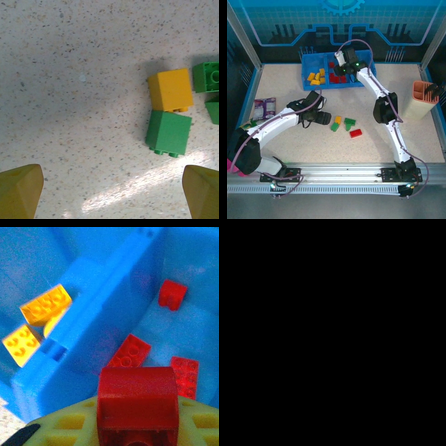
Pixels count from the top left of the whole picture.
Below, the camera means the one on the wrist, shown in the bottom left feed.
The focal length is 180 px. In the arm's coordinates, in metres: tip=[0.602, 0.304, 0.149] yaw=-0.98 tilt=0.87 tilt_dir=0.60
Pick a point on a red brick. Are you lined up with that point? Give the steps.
Red brick: pixel (137, 396)
Spot straight below the gripper: (138, 404)
Gap right in the picture ≈ 0.000 m
Gap up in the picture ≈ 0.001 m
Picture right, in the arm's axes = (cos(yaw), sin(yaw)) = (cos(-0.98), sin(-0.98)) = (0.557, -0.830)
Picture up, in the arm's axes = (-sin(yaw), cos(yaw)) = (0.830, 0.557)
Move = gap right × picture right + gap up × picture up = 0.000 × (0.557, -0.830) + 0.001 × (0.830, 0.557) = (0.001, 0.001) m
Target = tip + move = (0.602, 0.304) + (0.001, 0.001) = (0.603, 0.305) m
Distance to move = √(0.001² + 0.001²) = 0.001 m
Lined up (within 0.02 m)? 0.001 < 0.02, so yes
